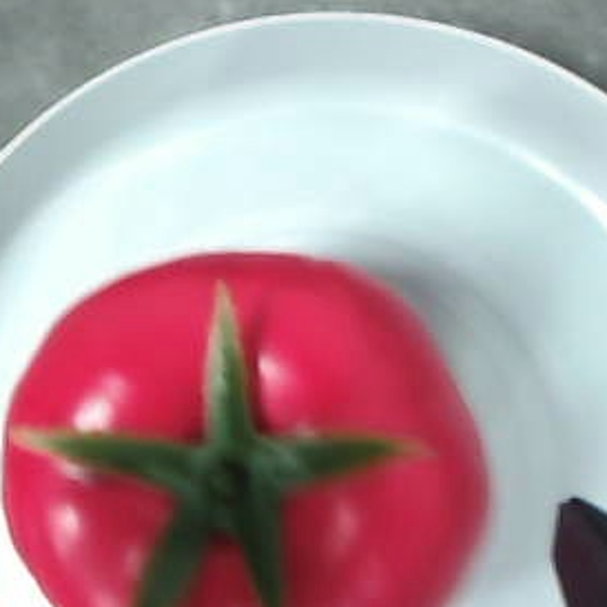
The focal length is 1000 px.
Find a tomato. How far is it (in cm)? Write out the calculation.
Position in the image: (247, 468)
Edges: (5, 476), (484, 476)
Size in pixels = 484 - 5 = 479 px
Actual size ≈ 7.5 cm
Distance from the camera = focal length · actual size / size in pixels = 1000 · 7.5 / 479 = 15.7 cm
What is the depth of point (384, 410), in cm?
14.9
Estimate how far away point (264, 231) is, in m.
0.217
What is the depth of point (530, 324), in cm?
20.0
